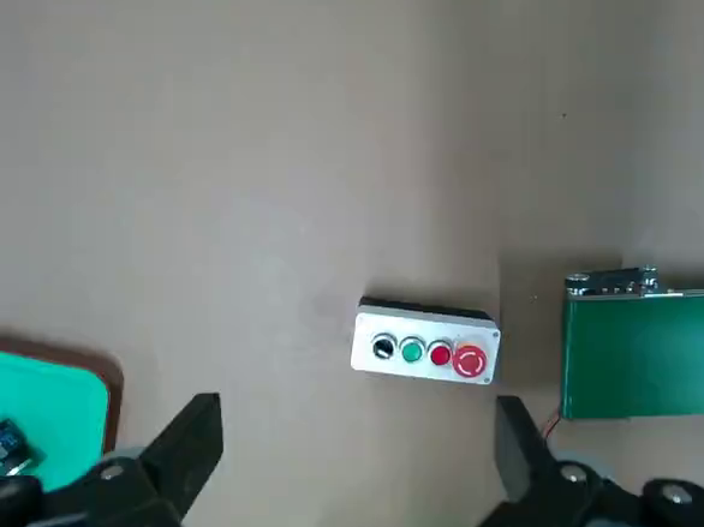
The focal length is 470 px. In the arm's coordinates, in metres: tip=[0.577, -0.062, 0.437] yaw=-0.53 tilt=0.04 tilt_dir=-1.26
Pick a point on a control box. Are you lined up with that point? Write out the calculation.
Control box: at (406, 340)
Spot straight below the gripper: (374, 238)
Offset right in the picture ≈ 0.036 m
Offset up in the picture ≈ -0.111 m
Picture right, in the arm's axes = (cos(yaw), sin(yaw)) = (cos(-0.53), sin(-0.53)) = (0.863, -0.506)
Picture up, in the arm's axes = (-sin(yaw), cos(yaw)) = (0.506, 0.863)
Move = offset right * picture right + offset up * picture up = 0.036 * (0.863, -0.506) + (-0.111) * (0.506, 0.863) = (-0.025, -0.114) m
New position = tip + move = (0.577, -0.062) + (-0.025, -0.114) = (0.552, -0.176) m
Length of the move = sqrt((-0.025)^2 + (-0.114)^2) = 0.117 m
Lined up (within 0.02 m)? 0.117 >= 0.02, so no
